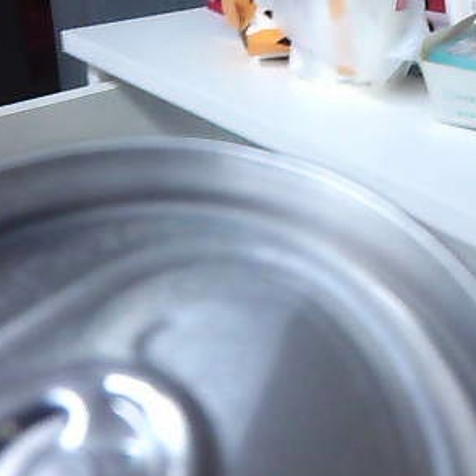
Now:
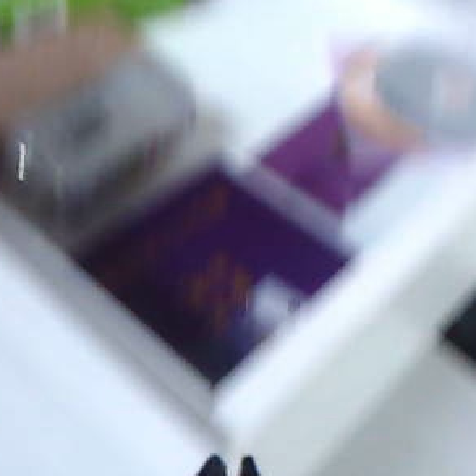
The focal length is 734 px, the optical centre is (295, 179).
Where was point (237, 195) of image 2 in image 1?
out of view
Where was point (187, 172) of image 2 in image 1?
out of view
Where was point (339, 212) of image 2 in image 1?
out of view
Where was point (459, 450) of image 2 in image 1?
out of view
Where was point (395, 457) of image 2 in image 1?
out of view
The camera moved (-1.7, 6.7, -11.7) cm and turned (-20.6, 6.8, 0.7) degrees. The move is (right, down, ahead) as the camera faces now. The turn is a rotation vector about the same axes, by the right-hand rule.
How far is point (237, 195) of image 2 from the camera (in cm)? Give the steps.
Same point in image 1: out of view, so can't triangulate
Depth by eye ≈ 47.6 cm
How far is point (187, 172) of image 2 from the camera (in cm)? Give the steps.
Same point in image 1: out of view, so can't triangulate
Depth by eye ≈ 48.9 cm
